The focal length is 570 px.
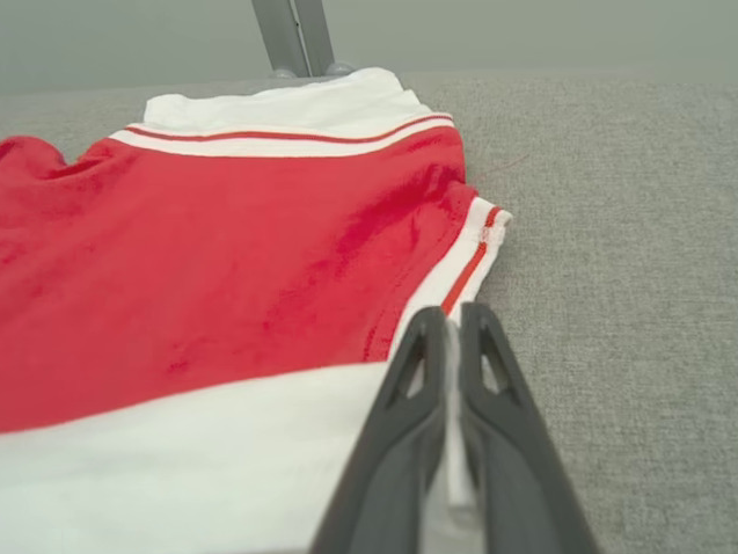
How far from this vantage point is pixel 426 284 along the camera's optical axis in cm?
18.3

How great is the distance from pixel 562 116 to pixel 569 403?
0.549 ft

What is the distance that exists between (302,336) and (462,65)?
0.528 m

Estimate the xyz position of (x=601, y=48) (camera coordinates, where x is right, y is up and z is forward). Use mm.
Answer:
(247, 243, 580)

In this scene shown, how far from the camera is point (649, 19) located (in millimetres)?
548

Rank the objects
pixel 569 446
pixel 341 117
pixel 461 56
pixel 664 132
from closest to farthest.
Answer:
1. pixel 569 446
2. pixel 664 132
3. pixel 341 117
4. pixel 461 56

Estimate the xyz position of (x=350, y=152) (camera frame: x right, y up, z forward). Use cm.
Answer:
(-0.7, 5.3, 24.4)

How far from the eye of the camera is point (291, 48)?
0.652m

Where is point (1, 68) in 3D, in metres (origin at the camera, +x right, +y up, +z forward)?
(-0.436, 0.249, 0.722)

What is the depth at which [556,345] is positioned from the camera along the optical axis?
169 millimetres

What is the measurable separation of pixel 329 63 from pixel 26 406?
1.823 feet

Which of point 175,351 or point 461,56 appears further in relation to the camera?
point 461,56

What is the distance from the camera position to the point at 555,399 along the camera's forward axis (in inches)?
6.17

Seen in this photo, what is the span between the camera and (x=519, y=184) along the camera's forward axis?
0.754 feet

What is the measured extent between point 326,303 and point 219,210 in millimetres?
71

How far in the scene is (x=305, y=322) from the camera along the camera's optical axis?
188 millimetres

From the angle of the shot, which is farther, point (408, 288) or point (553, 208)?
point (553, 208)

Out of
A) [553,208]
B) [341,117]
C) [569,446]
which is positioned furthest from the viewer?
[341,117]

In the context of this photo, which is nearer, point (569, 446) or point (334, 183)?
point (569, 446)

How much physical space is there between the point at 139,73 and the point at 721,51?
649 millimetres

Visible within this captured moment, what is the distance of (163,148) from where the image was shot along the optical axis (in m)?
0.272

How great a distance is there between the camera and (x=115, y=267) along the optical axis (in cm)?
22.4

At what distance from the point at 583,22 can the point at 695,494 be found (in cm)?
55.4
